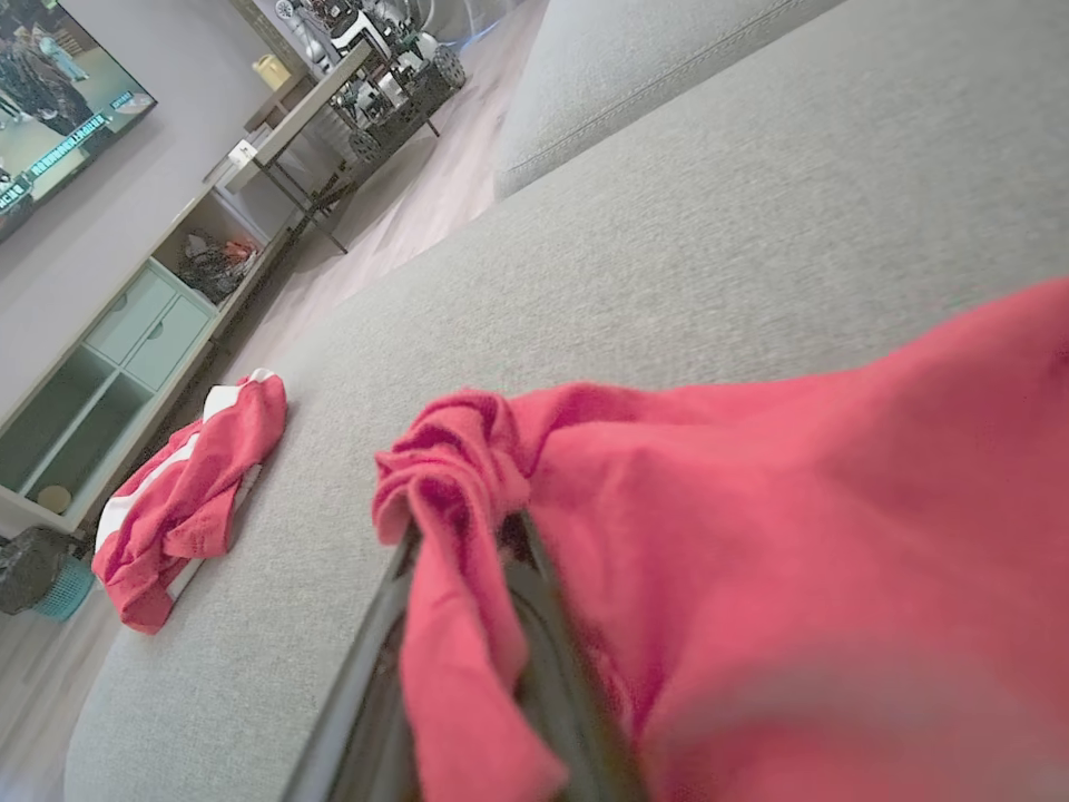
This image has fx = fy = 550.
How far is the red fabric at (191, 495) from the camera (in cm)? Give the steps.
True size: about 17.3 cm
Endpoints: (109, 594), (283, 388)
Size in pixels = sqrt((283 - 109)^2 + (594 - 388)^2) = 270 px
Distance from the camera = focal length * true size / size in pixels = 550 * 17.3 / 270 = 35.2 cm
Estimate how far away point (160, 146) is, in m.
2.501
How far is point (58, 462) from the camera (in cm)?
189.1
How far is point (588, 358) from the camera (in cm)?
21.6
